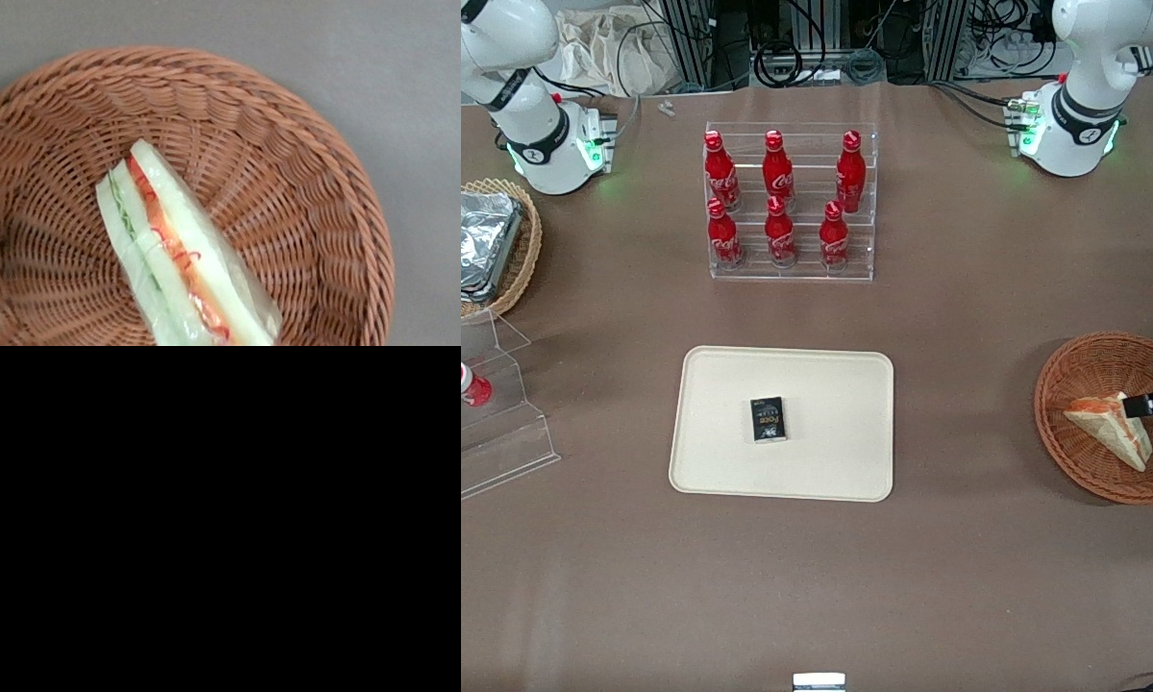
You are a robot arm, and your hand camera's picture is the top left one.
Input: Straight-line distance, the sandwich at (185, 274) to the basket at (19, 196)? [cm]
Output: 14.5
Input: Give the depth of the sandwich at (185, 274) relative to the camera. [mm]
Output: 243
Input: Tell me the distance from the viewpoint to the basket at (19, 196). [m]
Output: 0.319
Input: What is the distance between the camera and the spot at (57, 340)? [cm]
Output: 33.8
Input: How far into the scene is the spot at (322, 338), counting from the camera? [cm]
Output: 32.4
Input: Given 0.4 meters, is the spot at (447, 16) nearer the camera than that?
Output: yes
